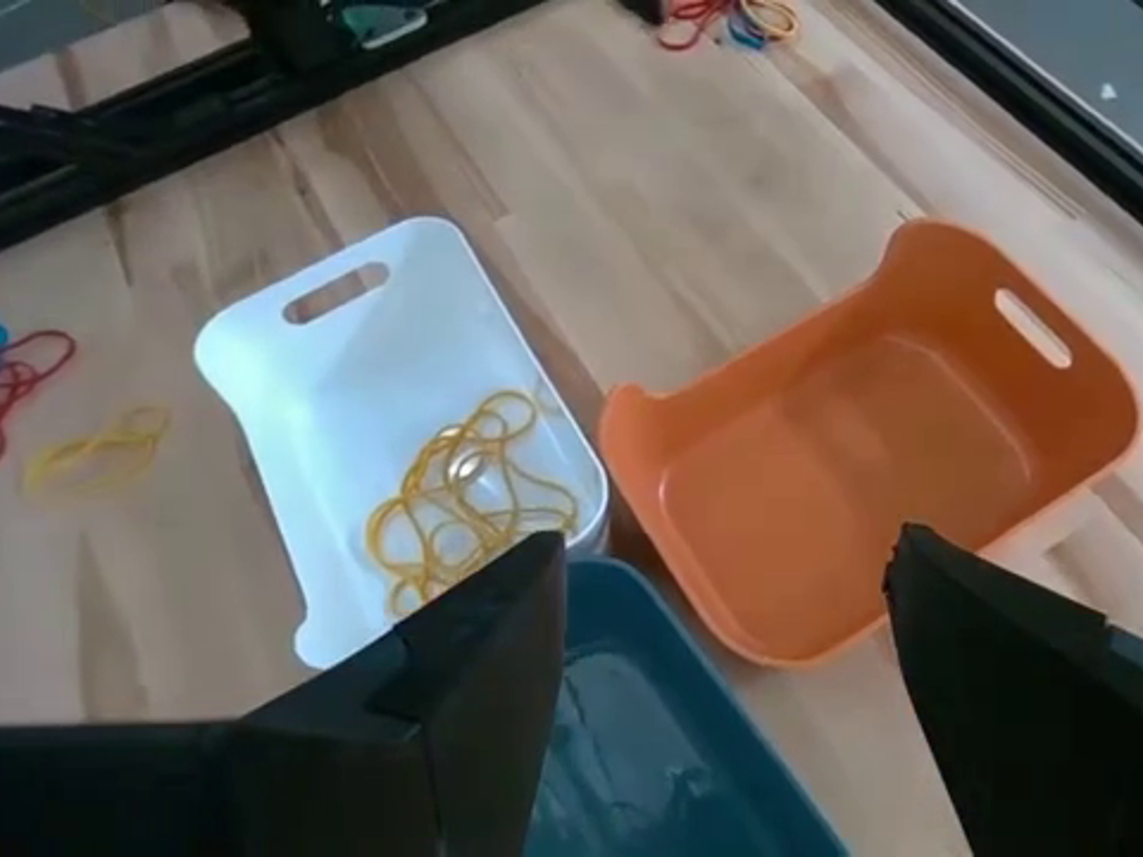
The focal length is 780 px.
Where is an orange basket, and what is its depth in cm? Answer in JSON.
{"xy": [932, 408], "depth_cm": 40.6}
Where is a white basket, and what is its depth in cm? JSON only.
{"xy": [341, 384], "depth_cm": 43.3}
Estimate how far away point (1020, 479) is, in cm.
38.4
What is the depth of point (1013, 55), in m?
0.50
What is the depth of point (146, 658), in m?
0.38
